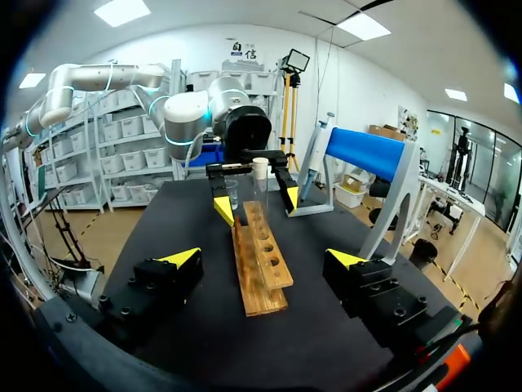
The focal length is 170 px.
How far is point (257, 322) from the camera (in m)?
0.21
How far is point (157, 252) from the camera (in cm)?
33.1
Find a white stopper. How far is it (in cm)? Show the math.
Location: (259, 162)
Edge pixels: (260, 158), (260, 179)
Size in pixels = 179 − 158 = 21 px
True size ≈ 2.9 cm
Distance = focal length × true size ÷ size in pixels = 170 × 2.9 ÷ 21 = 23.5 cm
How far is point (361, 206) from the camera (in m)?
2.19
